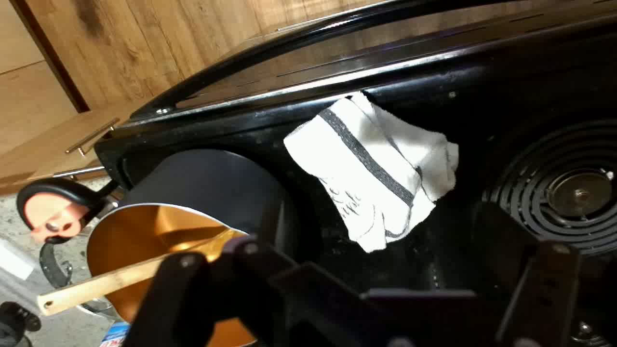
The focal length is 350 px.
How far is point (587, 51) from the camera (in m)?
0.343
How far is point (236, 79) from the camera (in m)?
0.522
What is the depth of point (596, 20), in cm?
33.8
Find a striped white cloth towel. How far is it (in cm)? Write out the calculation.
Position in the image: (382, 163)
Endpoints: (330, 196), (424, 129)
Size in pixels = √((424 − 330)² + (196 − 129)²) = 115 px
Physical size ≈ 13.0 cm
Depth = focal length × physical size ÷ size in pixels = 350 × 13.0 ÷ 115 = 39.6 cm
